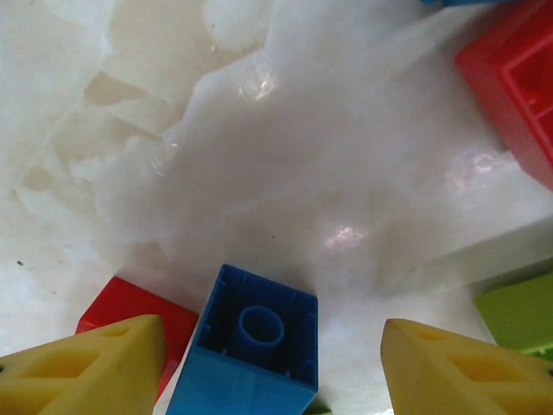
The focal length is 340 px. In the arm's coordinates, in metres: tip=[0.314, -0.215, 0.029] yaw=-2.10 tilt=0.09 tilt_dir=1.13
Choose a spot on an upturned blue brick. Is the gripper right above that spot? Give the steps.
Upturned blue brick: pixel (250, 350)
Spot straight below the gripper: (273, 334)
Offset right in the picture: about -0.005 m
Offset up in the picture: about 0.003 m
Picture right, in the arm's axes = (cos(yaw), sin(yaw)) = (cos(-2.10), sin(-2.10)) = (-0.505, -0.863)
Picture up, in the arm's axes = (-sin(yaw), cos(yaw)) = (0.863, -0.505)
Move = offset right * picture right + offset up * picture up = -0.005 * (-0.505, -0.863) + 0.003 * (0.863, -0.505) = (0.005, 0.003) m
New position = tip + move = (0.314, -0.215) + (0.005, 0.003) = (0.319, -0.212) m
Length of the move = sqrt(0.005^2 + 0.003^2) = 0.006 m
Lined up (within 0.02 m)? 0.006 < 0.02, so yes
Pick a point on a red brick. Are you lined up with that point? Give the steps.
Red brick: pixel (130, 303)
Spot straight below the gripper: (273, 334)
Offset right in the picture: about -0.047 m
Offset up in the picture: about -0.003 m
Picture right, in the arm's axes = (cos(yaw), sin(yaw)) = (cos(-2.10), sin(-2.10)) = (-0.505, -0.863)
Picture up, in the arm's axes = (-sin(yaw), cos(yaw)) = (0.863, -0.505)
Move = offset right * picture right + offset up * picture up = -0.047 * (-0.505, -0.863) + (-0.003) * (0.863, -0.505) = (0.021, 0.042) m
New position = tip + move = (0.314, -0.215) + (0.021, 0.042) = (0.335, -0.173) m
Length of the move = sqrt(0.021^2 + 0.042^2) = 0.047 m
Lined up (within 0.02 m)? 0.047 >= 0.02, so no
